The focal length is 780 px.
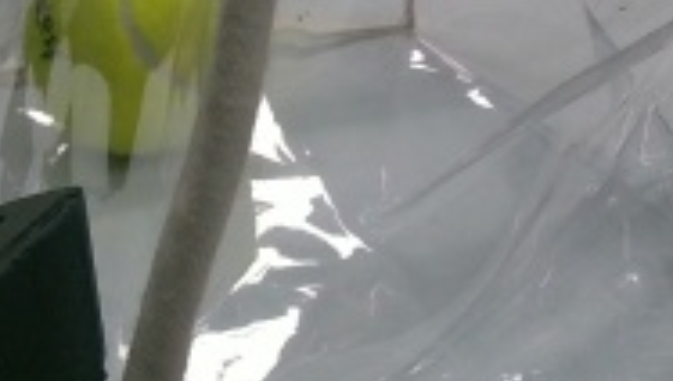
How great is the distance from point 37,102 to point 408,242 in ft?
0.47

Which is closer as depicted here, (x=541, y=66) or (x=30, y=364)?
(x=30, y=364)

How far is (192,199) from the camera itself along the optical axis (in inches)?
2.93

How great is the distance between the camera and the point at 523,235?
237 mm

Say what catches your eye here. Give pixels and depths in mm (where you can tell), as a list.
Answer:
- bag [502, 256]: 228 mm
- ball [124, 41]

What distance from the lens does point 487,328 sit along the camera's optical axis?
0.665 feet

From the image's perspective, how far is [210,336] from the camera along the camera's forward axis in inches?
7.77

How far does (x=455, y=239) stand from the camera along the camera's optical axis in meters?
0.23

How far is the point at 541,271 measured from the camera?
223 millimetres

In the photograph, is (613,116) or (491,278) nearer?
(491,278)

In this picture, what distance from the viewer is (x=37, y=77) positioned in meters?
0.29

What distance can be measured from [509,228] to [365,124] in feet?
0.25

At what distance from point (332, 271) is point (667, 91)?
0.635 ft

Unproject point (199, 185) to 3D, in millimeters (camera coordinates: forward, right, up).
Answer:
(74, -12, 0)

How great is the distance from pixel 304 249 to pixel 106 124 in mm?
84

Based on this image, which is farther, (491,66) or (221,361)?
(491,66)

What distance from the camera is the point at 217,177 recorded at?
7.3 centimetres

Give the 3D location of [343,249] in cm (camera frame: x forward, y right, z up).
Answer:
(22.9, 0.3, -1.7)
